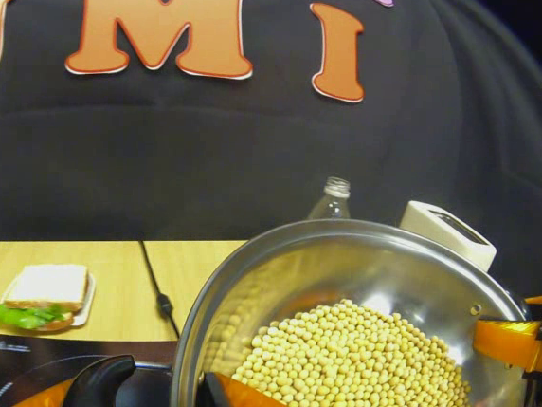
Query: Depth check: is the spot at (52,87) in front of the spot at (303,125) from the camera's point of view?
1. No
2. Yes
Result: 2.
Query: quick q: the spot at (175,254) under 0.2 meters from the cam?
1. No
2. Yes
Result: 1.
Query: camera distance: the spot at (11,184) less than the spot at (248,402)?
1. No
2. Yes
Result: 1.
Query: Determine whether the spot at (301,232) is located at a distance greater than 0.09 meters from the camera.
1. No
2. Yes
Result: 2.
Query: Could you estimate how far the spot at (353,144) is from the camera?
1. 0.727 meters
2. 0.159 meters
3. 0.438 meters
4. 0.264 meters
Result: 1.
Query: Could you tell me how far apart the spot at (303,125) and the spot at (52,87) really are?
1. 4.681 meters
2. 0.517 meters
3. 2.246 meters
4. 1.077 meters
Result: 2.
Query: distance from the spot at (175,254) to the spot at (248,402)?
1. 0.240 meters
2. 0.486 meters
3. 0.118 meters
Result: 2.
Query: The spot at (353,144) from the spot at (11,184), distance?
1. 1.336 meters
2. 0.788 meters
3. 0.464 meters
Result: 2.
